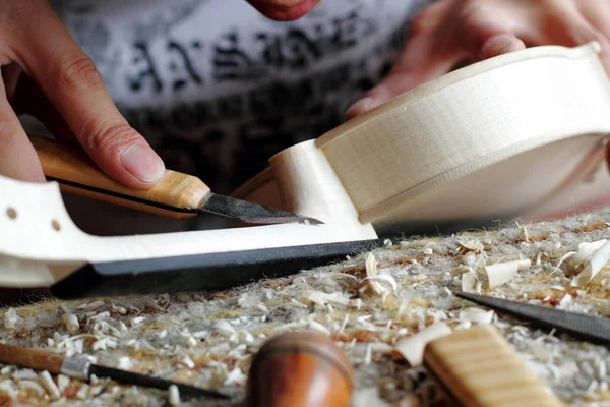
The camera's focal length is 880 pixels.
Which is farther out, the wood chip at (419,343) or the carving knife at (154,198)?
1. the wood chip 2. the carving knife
2
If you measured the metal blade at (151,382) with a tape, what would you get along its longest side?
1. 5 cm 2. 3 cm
1
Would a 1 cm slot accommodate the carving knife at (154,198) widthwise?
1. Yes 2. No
2
